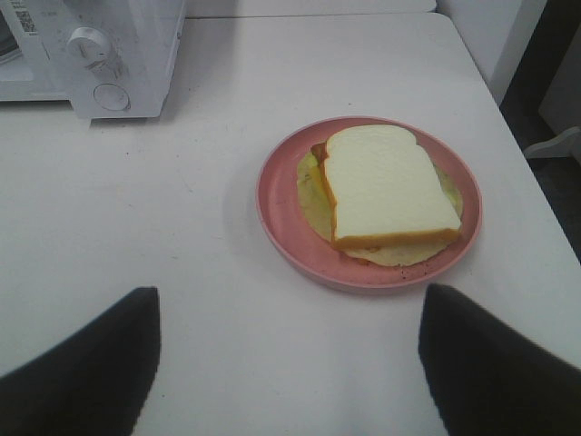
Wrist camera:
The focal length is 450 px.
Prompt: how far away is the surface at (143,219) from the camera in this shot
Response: 44.5 cm.

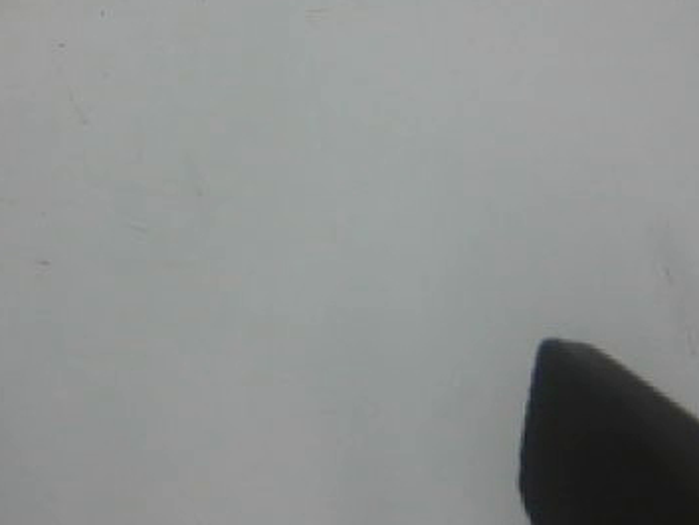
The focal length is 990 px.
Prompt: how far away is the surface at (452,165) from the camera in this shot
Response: 46.2 cm.

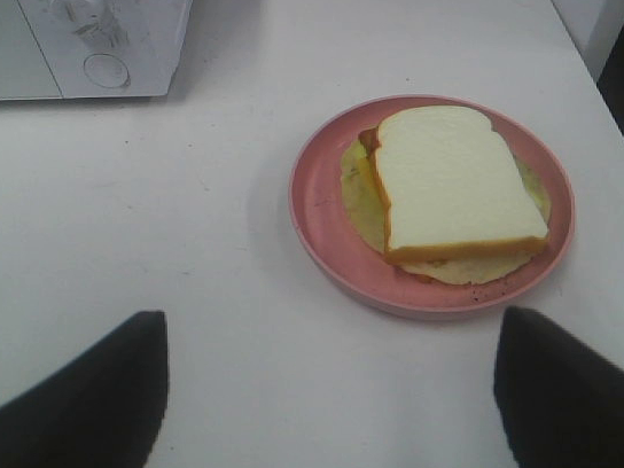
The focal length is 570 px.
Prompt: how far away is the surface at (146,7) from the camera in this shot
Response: 44.8 cm.

